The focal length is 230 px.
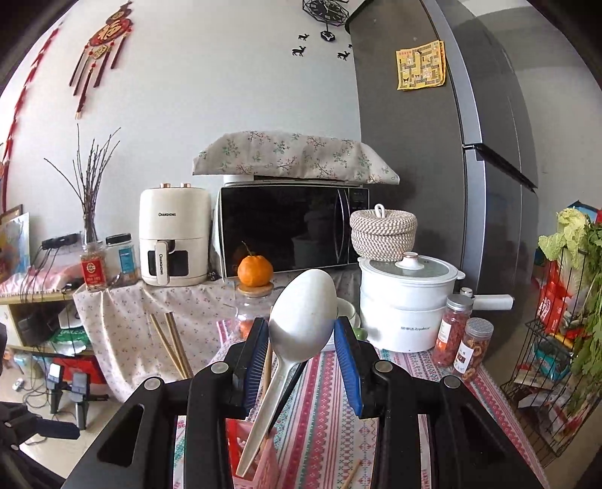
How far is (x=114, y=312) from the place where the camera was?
513 millimetres

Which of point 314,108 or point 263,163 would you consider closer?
point 263,163

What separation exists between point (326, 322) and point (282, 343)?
0.025 meters

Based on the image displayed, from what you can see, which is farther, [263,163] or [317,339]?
[263,163]

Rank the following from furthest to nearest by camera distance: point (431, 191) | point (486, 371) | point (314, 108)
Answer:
point (314, 108) → point (431, 191) → point (486, 371)

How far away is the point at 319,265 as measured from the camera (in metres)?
0.688

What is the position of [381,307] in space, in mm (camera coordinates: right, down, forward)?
(158, 86, 441)

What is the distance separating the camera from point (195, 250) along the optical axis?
61.5cm

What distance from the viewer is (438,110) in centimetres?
51.3

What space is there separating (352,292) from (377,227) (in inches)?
14.16

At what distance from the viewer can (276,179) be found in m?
0.581

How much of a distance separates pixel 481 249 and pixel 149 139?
118.7cm

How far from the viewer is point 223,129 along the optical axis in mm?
765

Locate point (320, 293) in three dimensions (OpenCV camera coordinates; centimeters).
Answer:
(1.0, 1.6, 12.5)

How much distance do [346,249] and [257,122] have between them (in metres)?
0.623

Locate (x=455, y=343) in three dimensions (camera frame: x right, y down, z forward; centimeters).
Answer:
(29.3, 15.1, 35.7)

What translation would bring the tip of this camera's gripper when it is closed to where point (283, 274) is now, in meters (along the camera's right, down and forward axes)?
(-0.057, -0.008, 0.562)

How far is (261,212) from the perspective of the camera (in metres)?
0.584

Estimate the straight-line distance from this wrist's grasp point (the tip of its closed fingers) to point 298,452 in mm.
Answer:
243

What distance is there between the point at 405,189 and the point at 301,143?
41.7 centimetres

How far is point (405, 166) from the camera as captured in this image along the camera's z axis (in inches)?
28.19

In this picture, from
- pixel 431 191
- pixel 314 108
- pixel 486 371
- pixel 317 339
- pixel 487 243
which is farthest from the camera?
pixel 314 108

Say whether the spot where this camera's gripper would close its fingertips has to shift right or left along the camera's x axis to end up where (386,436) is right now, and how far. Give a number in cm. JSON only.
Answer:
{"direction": "right", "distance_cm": 2.1}

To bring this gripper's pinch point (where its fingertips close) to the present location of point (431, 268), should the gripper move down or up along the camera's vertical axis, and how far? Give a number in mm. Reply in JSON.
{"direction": "up", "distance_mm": 29}

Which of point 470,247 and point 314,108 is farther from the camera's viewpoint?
point 314,108

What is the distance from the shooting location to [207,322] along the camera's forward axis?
2.068ft

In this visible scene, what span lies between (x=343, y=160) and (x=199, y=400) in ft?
2.168
